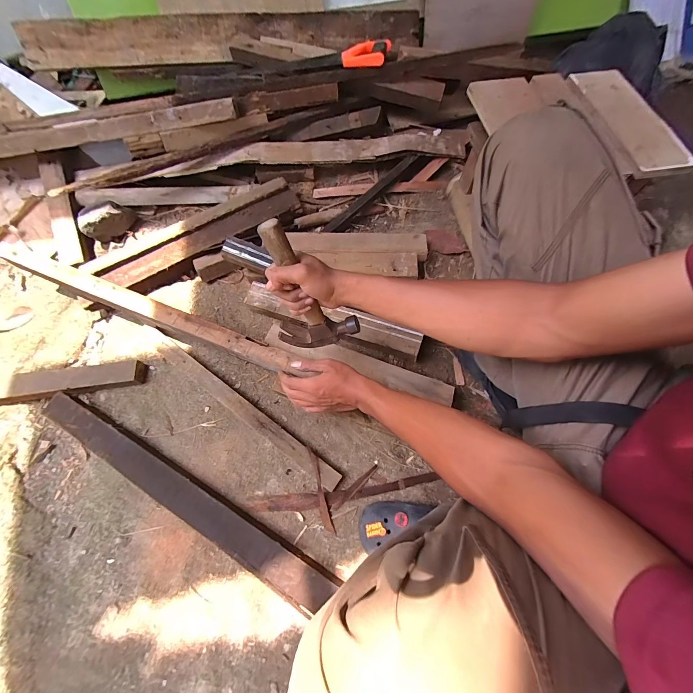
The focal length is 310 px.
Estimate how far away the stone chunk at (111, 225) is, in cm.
80.3
